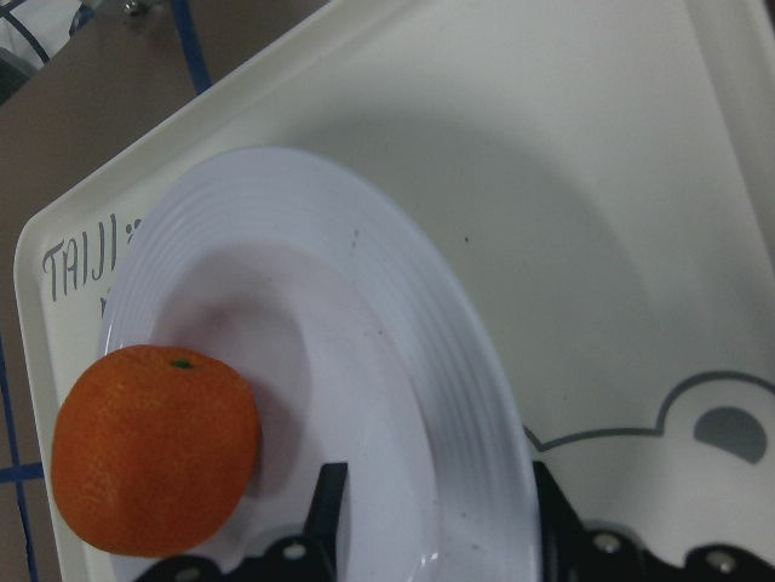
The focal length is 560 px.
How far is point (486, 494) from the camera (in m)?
0.14
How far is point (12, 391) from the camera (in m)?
0.37
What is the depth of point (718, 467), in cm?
15.2
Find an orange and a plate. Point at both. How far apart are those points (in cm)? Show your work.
Orange: pixel (158, 433), depth ≈ 21.8 cm
Plate: pixel (273, 263), depth ≈ 23.1 cm
Gap across the image ≈ 7.9 cm
Depth gap = 23.1 - 21.8 = 1.3 cm
Distance = √(gap across the image² + depth gap²) = √(7.9² + 1.3²) = 8.0 cm
